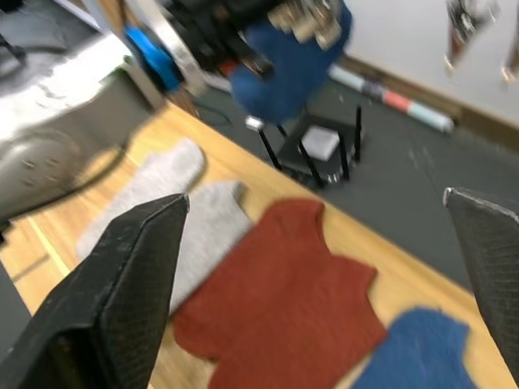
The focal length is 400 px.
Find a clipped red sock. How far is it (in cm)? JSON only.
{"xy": [290, 358], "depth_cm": 32.4}
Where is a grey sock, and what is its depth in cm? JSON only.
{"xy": [217, 223], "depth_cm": 41.9}
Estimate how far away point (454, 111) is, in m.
1.233
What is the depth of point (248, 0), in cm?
26.3
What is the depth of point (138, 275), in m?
0.071
